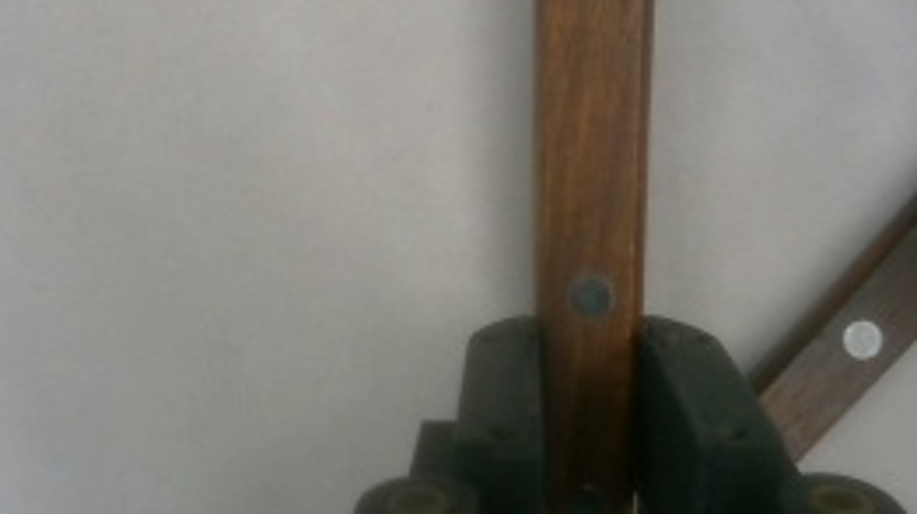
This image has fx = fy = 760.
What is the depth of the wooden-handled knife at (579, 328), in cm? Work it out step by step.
Actual size ≈ 1.1 cm
Edge pixels: (540, 328), (638, 328)
Size in the image = 638 - 540 = 98 px
Distance = focal length · actual size / size in the image = 760 · 1.1 / 98 = 8.5 cm
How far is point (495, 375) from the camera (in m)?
0.082
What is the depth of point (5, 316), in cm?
11.7
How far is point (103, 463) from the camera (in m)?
0.118
